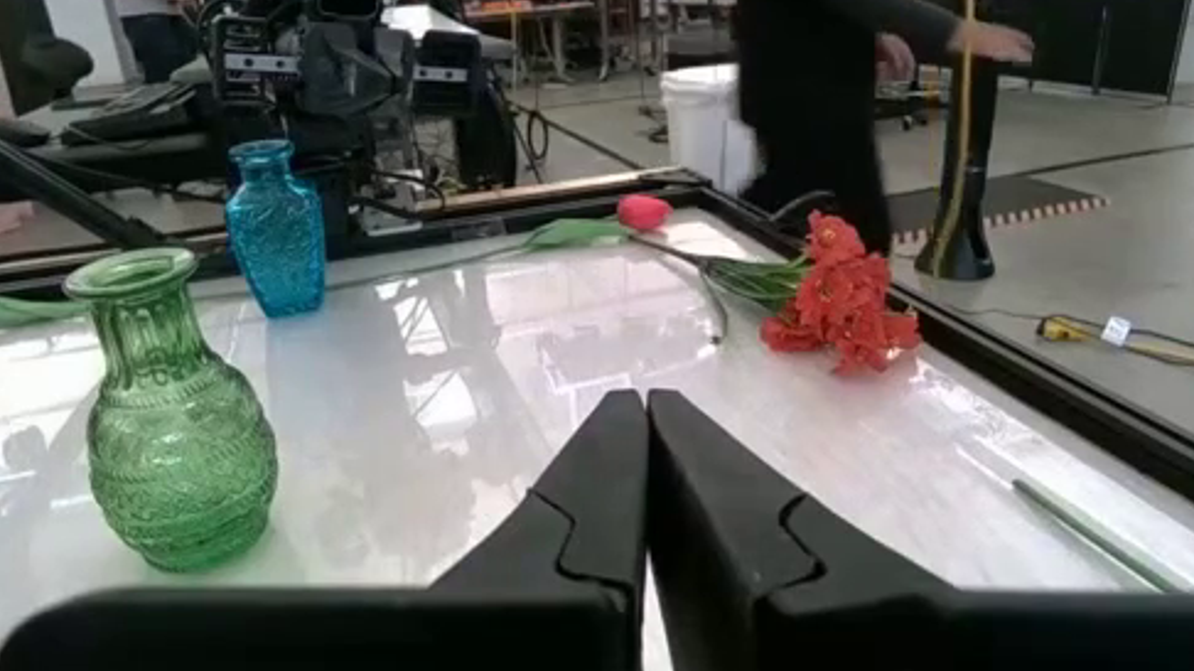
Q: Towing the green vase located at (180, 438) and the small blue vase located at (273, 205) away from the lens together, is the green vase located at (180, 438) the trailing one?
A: yes
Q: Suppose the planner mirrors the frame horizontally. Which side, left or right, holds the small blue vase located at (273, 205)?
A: right
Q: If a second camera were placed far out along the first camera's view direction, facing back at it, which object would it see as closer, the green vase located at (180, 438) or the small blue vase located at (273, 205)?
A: the small blue vase
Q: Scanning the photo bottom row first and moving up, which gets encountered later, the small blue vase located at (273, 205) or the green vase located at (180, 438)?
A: the small blue vase
